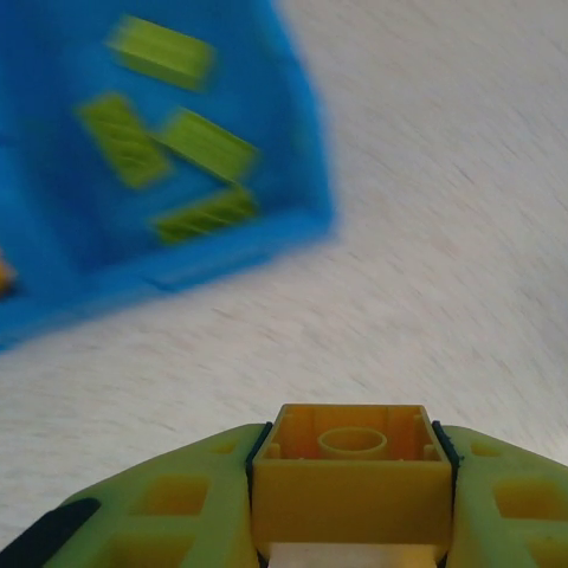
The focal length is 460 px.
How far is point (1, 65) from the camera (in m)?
0.23
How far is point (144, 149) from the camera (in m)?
0.30
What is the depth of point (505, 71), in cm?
38.9
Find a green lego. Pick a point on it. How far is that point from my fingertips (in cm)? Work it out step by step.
Where the fingertips would meet: at (352, 452), depth ≈ 9.3 cm
Green lego: at (153, 50), depth ≈ 33.1 cm
Ahead = object depth - fingertip depth = 33.1 - 9.3 = 23.8 cm
Right of the fingertips ≈ -14.2 cm
Down from the fingertips ≈ -20.3 cm
Straight-line distance = √(ahead² + right² + down²) = √(23.8² + (-14.2)² + (-20.3)²) = 34.4 cm
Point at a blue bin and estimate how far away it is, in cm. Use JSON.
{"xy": [75, 233], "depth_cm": 24.9}
